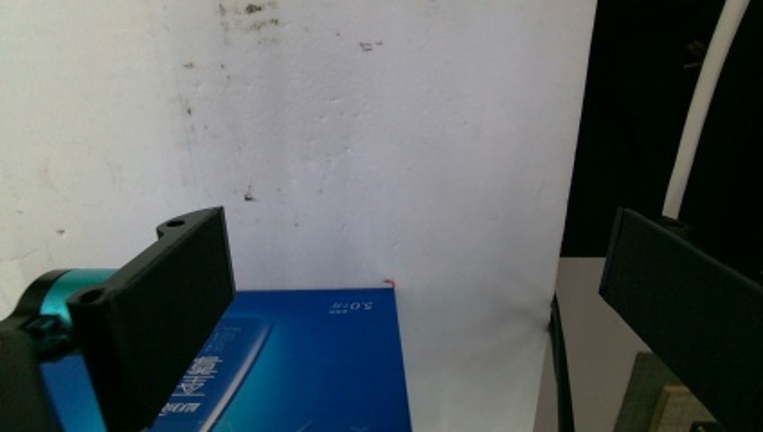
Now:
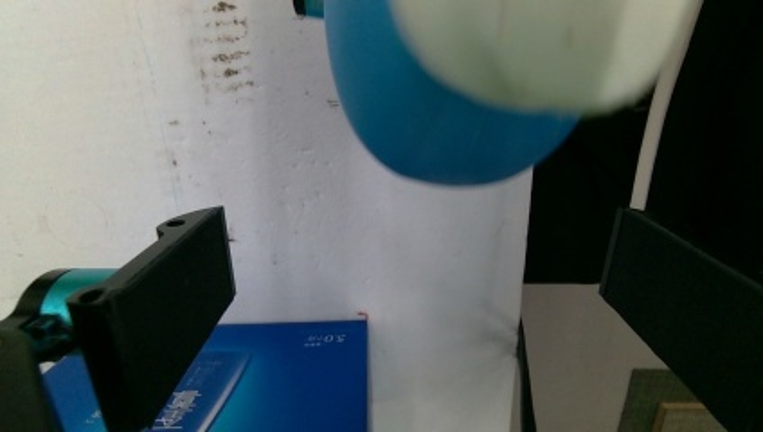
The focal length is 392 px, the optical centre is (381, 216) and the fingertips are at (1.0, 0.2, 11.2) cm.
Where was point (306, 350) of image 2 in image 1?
[332, 317]
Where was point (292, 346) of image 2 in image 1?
[316, 314]
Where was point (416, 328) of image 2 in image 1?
[446, 299]
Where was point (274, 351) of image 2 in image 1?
[297, 319]
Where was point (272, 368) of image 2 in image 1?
[296, 336]
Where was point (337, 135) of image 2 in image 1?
[369, 84]
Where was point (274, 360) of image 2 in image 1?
[298, 328]
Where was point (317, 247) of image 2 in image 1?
[343, 208]
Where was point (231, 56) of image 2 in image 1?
out of view
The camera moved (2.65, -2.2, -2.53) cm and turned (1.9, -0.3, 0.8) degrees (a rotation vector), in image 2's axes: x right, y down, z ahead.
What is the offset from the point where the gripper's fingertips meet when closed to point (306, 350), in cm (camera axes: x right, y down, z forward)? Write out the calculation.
Match in image 1: (332, 317)
Lens distortion: small
With the camera's turn undone = (332, 317) rotated by (-1.9, 0.3, -0.8) degrees = (335, 332)
Shift in x = 335 - 306 = 29 px
Pixels from centre = 335 - 381 = -46 px
Depth = (focal length * move right - pixels from centre * move ahead) / shift = (392 * 2.65 - (-46) * (-2.53)) / 29 = (1038.8 - 116.38) / 29 = 922.42 / 29 = 31.8 cm
Right of the camera = (x - centre x) * depth / focal length = (306 - 381) * 31.8 / 392 = -6.1 cm
Down from the camera = (y - centre y) * depth / focal length = (350 - 216) * 31.8 / 392 = 10.9 cm
Offset = (right, down, depth) - fingertips = (-6.1, 10.9, 31.8) - (1.0, 0.2, 11.2) = (-7.1, 10.7, 20.6) cm
Would the fingertips close on that exact spot? no
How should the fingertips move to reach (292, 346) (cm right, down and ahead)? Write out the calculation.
Match in image 1: (316, 314)
Lens distortion: small
With the camera's turn undone = (316, 314) rotated by (-1.9, 0.3, -0.8) degrees = (319, 329)
Shift in x = 319 - 292 = 27 px
Pixels from centre = 319 - 381 = -62 px
Depth = (focal length * move right - pixels from centre * move ahead) / shift = (392 * 2.65 - (-62) * (-2.53)) / 27 = (1038.8 - 156.86) / 27 = 881.94 / 27 = 32.7 cm
Right of the camera = (x - centre x) * depth / focal length = (292 - 381) * 32.7 / 392 = -7.4 cm
Down from the camera = (y - centre y) * depth / focal length = (346 - 216) * 32.7 / 392 = 10.8 cm
Offset = (right, down, depth) - fingertips = (-7.4, 10.8, 32.7) - (1.0, 0.2, 11.2) = (-8.4, 10.6, 21.5) cm
Would the fingertips close on that exact spot? no
